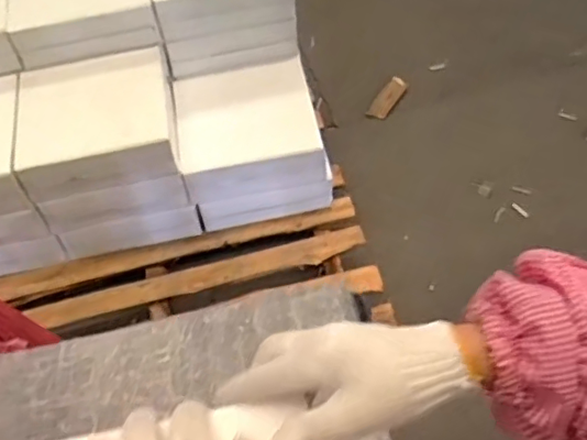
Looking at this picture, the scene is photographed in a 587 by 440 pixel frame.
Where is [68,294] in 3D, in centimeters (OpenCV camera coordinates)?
(-53.3, 17.6, 147.5)

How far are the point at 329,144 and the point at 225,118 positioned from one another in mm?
480

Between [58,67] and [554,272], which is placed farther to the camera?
[58,67]

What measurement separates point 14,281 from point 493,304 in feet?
4.289

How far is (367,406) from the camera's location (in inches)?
14.69

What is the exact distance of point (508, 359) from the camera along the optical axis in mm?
373

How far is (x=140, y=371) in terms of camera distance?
77.6 centimetres

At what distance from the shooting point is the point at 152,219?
1.436 metres

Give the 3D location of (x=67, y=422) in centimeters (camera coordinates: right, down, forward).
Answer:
(-27.1, 24.3, 74.6)

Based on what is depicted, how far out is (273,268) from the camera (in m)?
1.463

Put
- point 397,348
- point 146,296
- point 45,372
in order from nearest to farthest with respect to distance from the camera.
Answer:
point 397,348 < point 45,372 < point 146,296

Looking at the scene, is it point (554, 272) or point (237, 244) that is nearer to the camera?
point (554, 272)

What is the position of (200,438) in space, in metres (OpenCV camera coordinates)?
(-0.058, 0.136, 0.387)

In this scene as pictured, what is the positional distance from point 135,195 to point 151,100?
26.6 centimetres

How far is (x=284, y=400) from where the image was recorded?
406mm

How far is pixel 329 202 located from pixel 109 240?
1.743 feet

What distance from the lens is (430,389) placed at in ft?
1.237

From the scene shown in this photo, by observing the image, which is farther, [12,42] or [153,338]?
[12,42]

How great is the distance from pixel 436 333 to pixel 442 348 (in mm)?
13

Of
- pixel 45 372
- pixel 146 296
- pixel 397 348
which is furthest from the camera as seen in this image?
pixel 146 296

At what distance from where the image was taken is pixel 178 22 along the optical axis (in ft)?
4.790

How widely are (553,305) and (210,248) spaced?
116.0 cm

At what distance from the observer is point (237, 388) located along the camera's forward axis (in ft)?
1.343
